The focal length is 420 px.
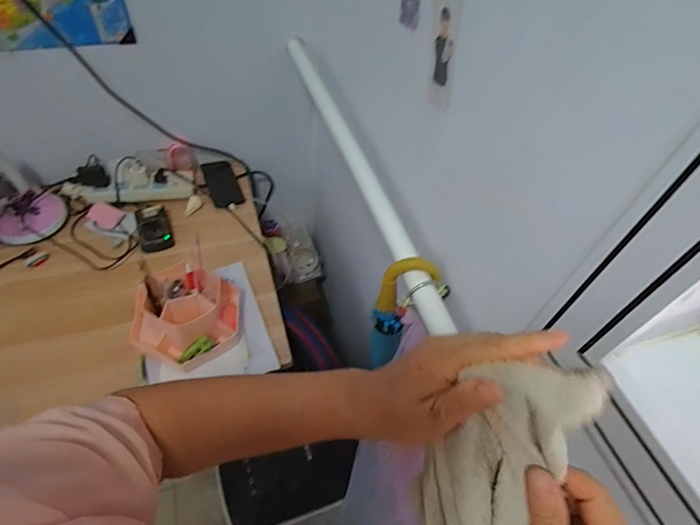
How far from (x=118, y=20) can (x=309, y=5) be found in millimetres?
504

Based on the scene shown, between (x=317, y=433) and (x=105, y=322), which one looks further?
(x=105, y=322)

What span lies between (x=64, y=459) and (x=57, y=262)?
77.2cm

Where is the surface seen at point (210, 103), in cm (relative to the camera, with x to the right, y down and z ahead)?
(-38.0, -43.3, 115.2)

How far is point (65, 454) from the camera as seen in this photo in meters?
0.267

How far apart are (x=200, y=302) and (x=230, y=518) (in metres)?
0.406

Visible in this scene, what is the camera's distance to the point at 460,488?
286 mm

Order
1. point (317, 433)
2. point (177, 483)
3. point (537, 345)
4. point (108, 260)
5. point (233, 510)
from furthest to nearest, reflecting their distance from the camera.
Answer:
point (177, 483)
point (108, 260)
point (233, 510)
point (317, 433)
point (537, 345)

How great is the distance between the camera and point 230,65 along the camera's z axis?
1115 mm

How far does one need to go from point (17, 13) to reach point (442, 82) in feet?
2.546

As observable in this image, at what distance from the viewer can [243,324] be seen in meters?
0.801

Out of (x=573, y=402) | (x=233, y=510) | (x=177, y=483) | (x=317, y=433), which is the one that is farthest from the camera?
(x=177, y=483)

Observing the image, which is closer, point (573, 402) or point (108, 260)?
point (573, 402)

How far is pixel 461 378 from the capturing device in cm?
27.0

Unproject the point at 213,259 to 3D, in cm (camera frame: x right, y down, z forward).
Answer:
(-29.9, -0.7, 92.8)

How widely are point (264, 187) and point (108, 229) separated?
415 mm

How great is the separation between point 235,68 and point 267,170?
0.291 m

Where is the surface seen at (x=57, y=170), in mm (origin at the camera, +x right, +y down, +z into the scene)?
(-867, -275, 1252)

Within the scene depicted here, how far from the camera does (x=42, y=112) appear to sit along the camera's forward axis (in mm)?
1024

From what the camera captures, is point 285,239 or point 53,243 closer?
point 53,243

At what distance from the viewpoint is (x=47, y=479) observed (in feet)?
0.807

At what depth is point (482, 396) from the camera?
250mm

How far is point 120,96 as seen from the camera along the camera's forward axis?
1.054 metres
